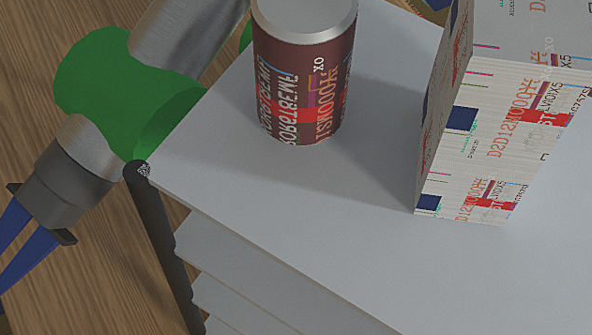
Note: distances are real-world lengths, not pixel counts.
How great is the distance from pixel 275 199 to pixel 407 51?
17.1cm

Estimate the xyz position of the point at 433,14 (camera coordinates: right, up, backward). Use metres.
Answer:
(0.425, 0.471, -2.087)

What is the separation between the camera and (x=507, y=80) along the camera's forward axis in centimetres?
33.6

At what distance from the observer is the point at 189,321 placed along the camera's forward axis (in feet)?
2.500

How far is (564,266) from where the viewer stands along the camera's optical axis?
1.496ft

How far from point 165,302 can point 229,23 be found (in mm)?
383

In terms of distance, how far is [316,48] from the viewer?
0.402 meters

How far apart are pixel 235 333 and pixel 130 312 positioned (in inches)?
5.30

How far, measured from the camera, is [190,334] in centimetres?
81.3

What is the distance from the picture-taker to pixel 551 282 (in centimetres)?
45.0

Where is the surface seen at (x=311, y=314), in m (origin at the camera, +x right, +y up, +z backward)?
(0.013, -0.124, -0.572)

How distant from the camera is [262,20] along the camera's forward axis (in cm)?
40.3

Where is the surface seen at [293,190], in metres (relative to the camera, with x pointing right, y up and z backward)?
(-0.002, -0.017, -0.482)

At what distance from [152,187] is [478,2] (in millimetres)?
271

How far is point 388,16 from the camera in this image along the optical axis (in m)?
0.566

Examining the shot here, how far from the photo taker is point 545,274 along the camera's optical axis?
0.453 metres
